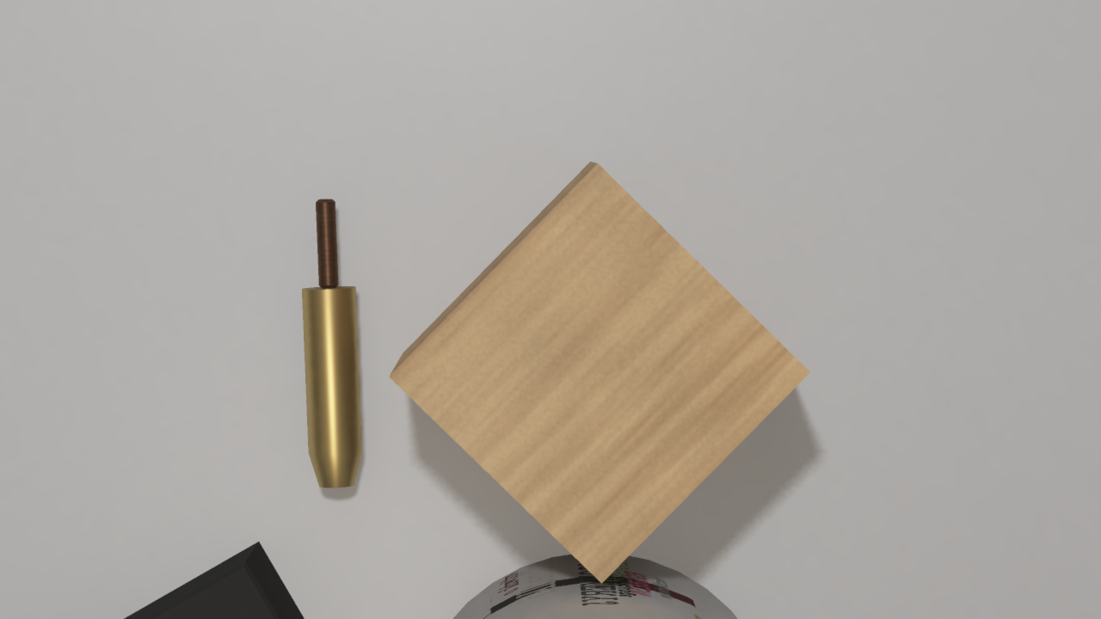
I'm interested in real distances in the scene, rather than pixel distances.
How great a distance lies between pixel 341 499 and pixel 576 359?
0.08 meters

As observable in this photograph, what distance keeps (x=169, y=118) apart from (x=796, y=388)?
0.459 ft

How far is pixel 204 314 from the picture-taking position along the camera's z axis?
0.54 meters

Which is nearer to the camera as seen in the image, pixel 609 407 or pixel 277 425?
pixel 609 407

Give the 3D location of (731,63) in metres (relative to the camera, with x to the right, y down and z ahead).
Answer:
(0.037, -0.050, 0.535)

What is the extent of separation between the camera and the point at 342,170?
53.6cm

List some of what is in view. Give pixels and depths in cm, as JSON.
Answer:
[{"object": "block", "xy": [597, 371], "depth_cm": 48.4}]

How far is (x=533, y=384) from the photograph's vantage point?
48.4cm

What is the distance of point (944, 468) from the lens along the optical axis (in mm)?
541

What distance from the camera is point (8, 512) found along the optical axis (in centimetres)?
53.9

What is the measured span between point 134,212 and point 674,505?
0.13 meters

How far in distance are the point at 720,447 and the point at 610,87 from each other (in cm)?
8.9

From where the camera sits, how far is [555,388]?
1.587 ft

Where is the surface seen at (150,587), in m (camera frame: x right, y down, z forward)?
(-0.082, 0.057, 0.541)

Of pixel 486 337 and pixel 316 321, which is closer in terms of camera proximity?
pixel 486 337

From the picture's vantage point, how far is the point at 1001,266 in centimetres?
53.8

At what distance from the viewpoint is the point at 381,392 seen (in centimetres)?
53.9
